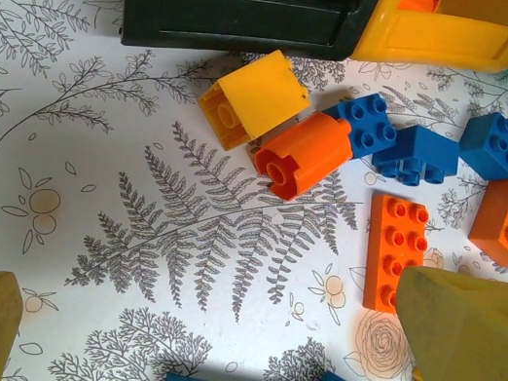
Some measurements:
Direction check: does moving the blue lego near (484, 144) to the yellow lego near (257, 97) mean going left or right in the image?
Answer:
Left
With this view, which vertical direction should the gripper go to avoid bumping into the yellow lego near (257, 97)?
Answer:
Down
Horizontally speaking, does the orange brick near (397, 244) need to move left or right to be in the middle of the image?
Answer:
Left
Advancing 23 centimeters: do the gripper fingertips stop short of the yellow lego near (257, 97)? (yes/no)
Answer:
No
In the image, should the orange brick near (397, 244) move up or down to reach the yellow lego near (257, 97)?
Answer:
Up
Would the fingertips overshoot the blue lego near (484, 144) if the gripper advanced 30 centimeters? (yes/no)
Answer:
Yes
